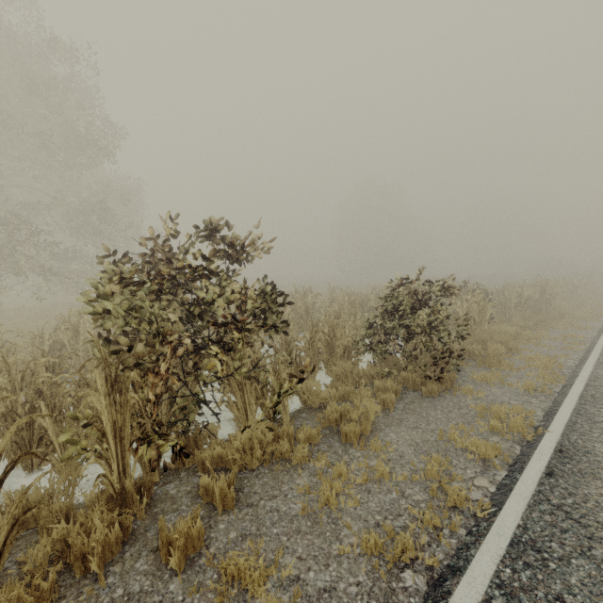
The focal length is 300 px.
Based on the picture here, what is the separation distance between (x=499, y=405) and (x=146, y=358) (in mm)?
6264

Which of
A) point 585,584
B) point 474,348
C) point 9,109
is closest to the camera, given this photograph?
point 585,584

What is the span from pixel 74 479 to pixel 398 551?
3.48 meters

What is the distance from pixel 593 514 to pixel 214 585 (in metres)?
3.72

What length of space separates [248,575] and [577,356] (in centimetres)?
1054

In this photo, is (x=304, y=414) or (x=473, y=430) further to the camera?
(x=304, y=414)

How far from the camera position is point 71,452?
3205 millimetres

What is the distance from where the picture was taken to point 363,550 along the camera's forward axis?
289 cm

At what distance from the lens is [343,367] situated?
6922 mm

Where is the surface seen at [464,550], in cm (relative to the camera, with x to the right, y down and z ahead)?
(151, 230, 279)

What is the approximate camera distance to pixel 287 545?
296 cm

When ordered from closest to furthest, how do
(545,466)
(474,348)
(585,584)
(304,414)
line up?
(585,584)
(545,466)
(304,414)
(474,348)

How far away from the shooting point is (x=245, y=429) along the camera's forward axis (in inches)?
171

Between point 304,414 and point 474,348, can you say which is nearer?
point 304,414

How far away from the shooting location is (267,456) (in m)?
4.13

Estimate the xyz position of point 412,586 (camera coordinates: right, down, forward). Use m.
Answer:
(0.93, 2.39, 2.53)

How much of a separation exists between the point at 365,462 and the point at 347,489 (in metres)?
0.51

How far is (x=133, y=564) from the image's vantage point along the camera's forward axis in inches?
110

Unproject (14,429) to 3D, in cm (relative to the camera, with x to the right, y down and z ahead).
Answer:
(-241, 107, 253)

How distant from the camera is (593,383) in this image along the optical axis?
6.40m

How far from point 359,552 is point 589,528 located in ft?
7.26

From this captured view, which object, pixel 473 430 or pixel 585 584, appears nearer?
pixel 585 584

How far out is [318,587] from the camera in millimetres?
2568
